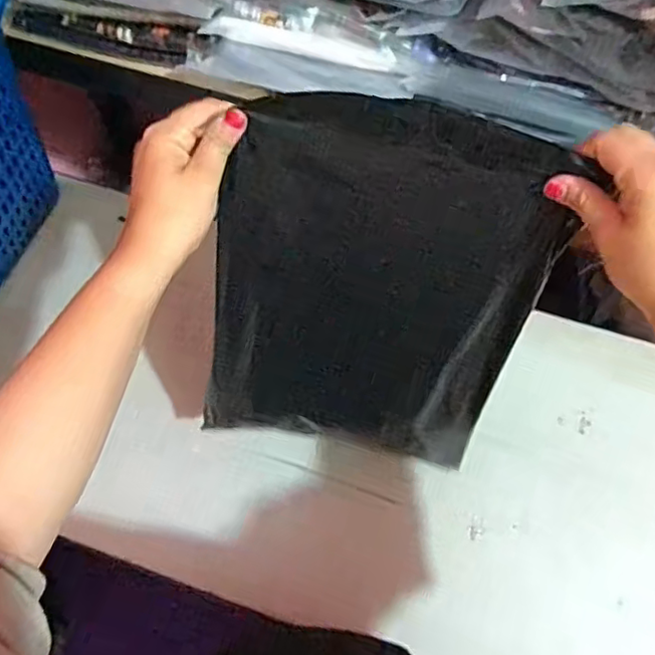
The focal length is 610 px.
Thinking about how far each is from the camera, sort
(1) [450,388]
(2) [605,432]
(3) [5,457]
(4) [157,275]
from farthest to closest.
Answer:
1. (2) [605,432]
2. (1) [450,388]
3. (4) [157,275]
4. (3) [5,457]

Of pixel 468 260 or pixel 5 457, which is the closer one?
pixel 5 457

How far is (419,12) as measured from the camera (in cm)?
58.3

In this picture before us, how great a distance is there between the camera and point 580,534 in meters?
0.675

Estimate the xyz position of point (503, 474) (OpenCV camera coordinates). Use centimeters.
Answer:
(20.5, 17.1, 70.7)

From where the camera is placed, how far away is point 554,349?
0.731 meters

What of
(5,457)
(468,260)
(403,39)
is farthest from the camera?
(403,39)

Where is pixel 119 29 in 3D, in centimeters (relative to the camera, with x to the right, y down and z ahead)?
(-24.7, -35.4, 72.1)

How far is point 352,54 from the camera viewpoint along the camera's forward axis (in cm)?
66.7

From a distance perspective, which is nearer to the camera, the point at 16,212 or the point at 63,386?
the point at 63,386

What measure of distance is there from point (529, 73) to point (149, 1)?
0.426m

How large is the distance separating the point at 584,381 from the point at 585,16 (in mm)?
393

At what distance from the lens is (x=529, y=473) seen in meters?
0.705

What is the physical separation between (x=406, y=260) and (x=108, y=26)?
0.502m

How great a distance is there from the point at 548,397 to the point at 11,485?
585mm

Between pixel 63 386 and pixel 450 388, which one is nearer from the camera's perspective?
pixel 63 386

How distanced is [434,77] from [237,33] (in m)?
0.225

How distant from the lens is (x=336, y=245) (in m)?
0.492

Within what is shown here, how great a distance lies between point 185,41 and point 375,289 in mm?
419

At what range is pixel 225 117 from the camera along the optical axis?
1.309 feet

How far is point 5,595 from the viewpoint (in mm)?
318

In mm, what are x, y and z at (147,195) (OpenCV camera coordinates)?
(-115, -84, 386)

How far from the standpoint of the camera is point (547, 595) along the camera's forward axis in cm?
64.6
